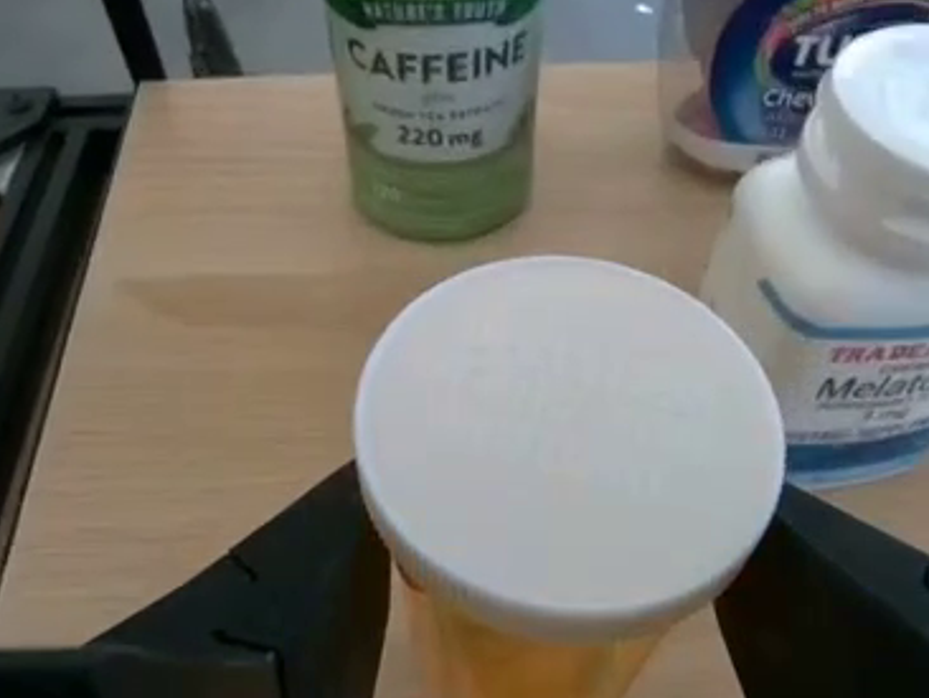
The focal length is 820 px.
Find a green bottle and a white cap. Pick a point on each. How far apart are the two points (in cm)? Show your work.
Green bottle: at (435, 59), depth ≈ 16.4 cm
White cap: at (569, 440), depth ≈ 8.3 cm
Offset in the image plane ≈ 7.0 cm
Depth offset = 16.4 - 8.3 = 8.1 cm
Straight-line distance = sqrt(offset in the image plane^2 + depth offset^2) = sqrt(7.0^2 + 8.1^2) = 10.7 cm
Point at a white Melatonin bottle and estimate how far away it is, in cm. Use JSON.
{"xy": [925, 255], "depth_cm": 11.3}
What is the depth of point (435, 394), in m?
0.087
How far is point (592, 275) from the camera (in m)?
0.095
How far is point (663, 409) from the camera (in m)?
0.086
